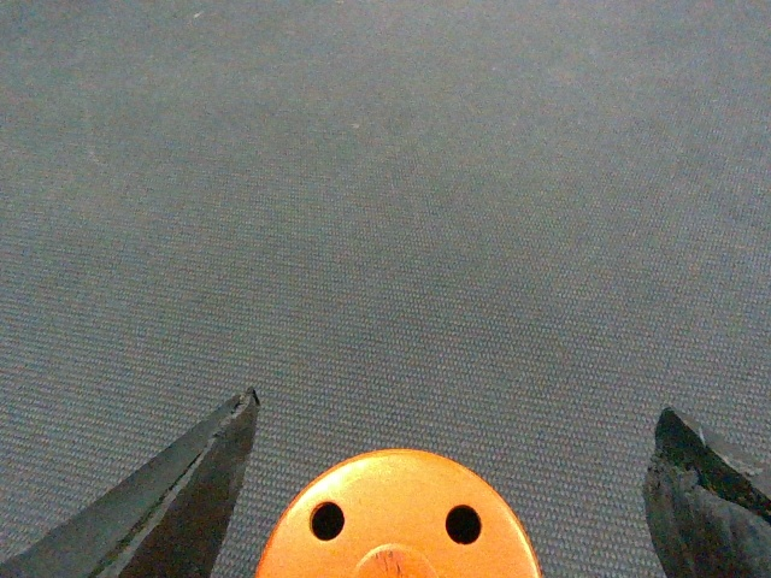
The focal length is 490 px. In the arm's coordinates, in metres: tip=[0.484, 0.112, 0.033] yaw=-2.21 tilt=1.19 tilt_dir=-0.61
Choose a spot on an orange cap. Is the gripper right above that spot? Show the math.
Orange cap: pixel (395, 515)
Spot straight below the gripper: (436, 497)
Offset right in the picture ≈ -0.007 m
Offset up in the picture ≈ -0.024 m
Picture right, in the arm's axes = (cos(yaw), sin(yaw)) = (cos(-2.21), sin(-2.21)) = (-0.597, -0.803)
Picture up, in the arm's axes = (-sin(yaw), cos(yaw)) = (0.803, -0.597)
Move = offset right × picture right + offset up × picture up = -0.007 × (-0.597, -0.803) + (-0.024) × (0.803, -0.597) = (-0.015, 0.020) m
Goal = tip + move = (0.484, 0.112) + (-0.015, 0.020) = (0.469, 0.132) m
Length of the move = √((-0.015)² + 0.020²) = 0.025 m
Lined up (within 0.02 m)? 0.025 ≥ 0.02, so no
